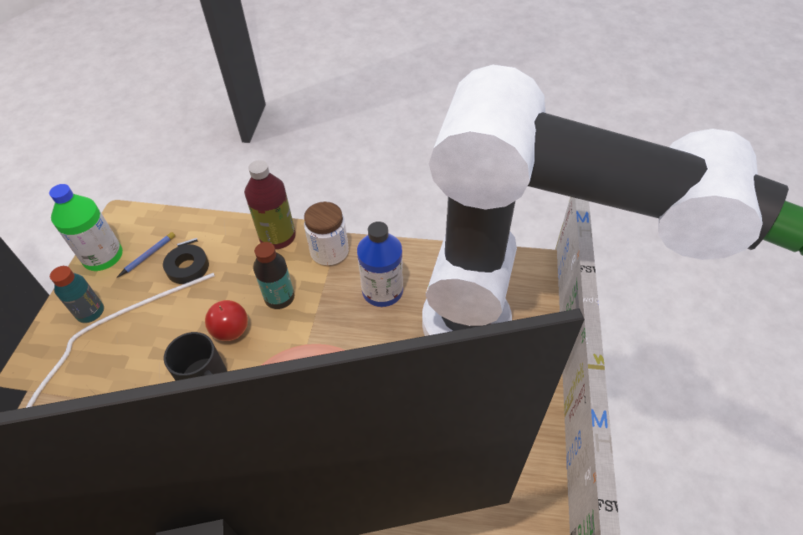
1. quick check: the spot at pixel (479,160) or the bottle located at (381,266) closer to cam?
spot at pixel (479,160)
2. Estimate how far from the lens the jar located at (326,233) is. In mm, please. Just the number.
956
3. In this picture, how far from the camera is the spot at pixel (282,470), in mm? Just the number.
448
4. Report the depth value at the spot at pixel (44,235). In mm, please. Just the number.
2241
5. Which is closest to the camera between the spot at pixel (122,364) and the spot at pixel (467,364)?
spot at pixel (467,364)
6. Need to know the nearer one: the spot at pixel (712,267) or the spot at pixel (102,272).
spot at pixel (102,272)
